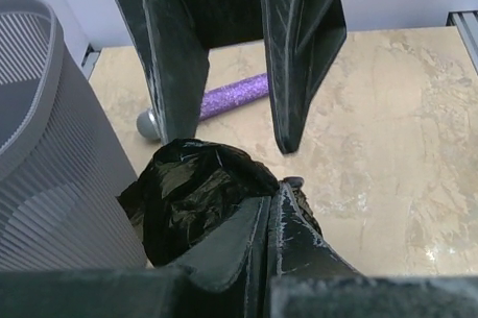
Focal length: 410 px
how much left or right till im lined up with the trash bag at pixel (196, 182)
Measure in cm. 2.7 left
